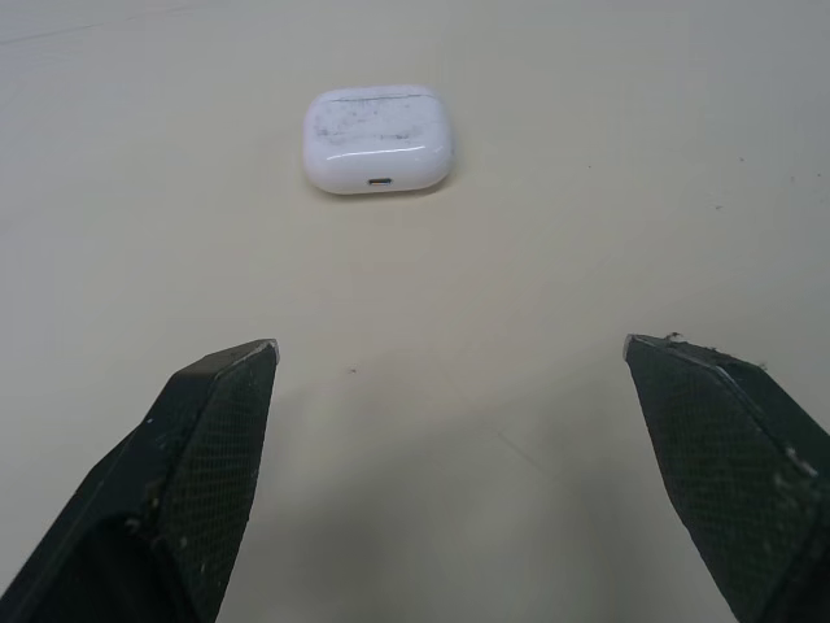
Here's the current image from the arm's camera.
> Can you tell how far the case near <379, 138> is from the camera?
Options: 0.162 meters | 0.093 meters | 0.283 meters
0.162 meters
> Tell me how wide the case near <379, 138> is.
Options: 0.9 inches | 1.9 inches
1.9 inches
